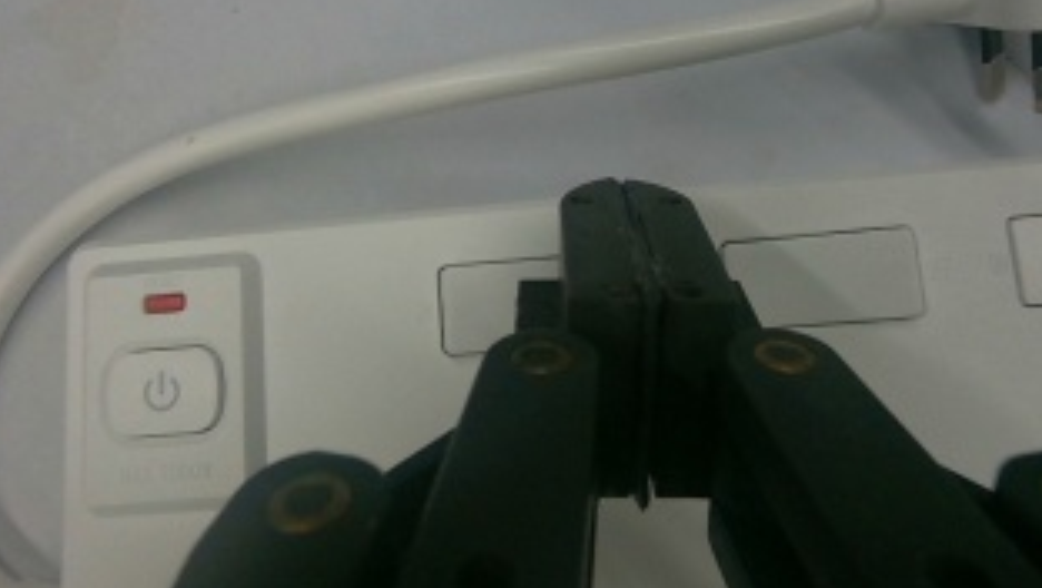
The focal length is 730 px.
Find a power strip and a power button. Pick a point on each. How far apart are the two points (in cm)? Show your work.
Power strip: pixel (1030, 292), depth: about 10.8 cm
Power button: pixel (161, 379), depth: about 11.3 cm
Difference in the image plane: about 13.3 cm
Depth difference = 11.3 - 10.8 = 0.5 cm
Distance = sqrt(difference in the image plane^2 + depth difference^2) = sqrt(13.3^2 + 0.5^2) = 13.3 cm
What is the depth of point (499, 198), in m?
0.141
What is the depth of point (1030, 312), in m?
0.108
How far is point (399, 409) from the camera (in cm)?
11.2
